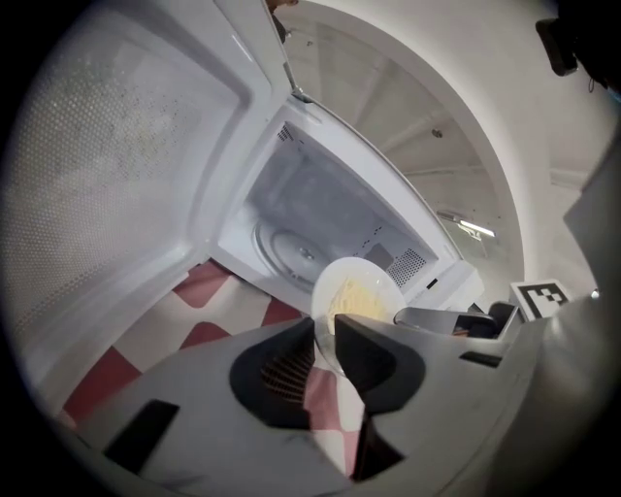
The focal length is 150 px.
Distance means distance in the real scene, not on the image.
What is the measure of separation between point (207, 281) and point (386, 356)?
21.3cm

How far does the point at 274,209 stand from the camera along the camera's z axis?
0.382 metres

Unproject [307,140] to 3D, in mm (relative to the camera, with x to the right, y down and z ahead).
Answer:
(-12, -115, 142)

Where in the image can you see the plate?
(356, 298)

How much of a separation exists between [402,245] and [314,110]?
275 mm

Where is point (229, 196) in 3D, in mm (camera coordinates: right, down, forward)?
(-99, -53, 145)

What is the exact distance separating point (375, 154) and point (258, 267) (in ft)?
0.669

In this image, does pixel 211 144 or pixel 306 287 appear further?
pixel 306 287

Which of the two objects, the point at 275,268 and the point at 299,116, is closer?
the point at 299,116

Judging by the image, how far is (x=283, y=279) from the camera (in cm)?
21.5

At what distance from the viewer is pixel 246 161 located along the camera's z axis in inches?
5.15

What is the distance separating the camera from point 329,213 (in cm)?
41.7

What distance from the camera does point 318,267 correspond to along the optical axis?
0.308m

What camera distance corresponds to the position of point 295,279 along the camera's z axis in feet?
0.762

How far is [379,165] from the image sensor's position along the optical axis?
0.138 meters

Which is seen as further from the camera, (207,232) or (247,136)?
(207,232)

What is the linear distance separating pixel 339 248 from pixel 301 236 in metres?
0.140

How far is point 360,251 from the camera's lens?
41.9 cm
